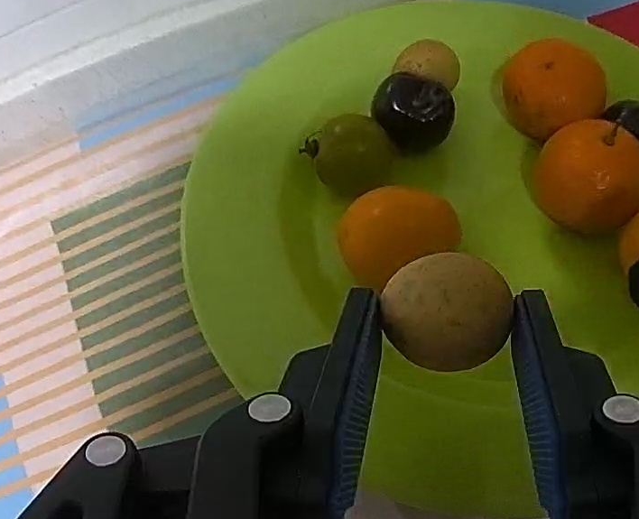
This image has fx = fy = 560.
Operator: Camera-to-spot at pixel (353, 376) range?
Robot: 9.5 centimeters
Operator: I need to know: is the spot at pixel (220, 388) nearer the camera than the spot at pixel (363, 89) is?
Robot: yes
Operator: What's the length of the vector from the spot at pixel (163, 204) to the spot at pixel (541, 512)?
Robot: 16.2 centimeters
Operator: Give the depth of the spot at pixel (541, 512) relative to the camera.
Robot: 12.3 centimeters
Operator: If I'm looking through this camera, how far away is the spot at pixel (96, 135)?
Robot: 21.0 centimeters
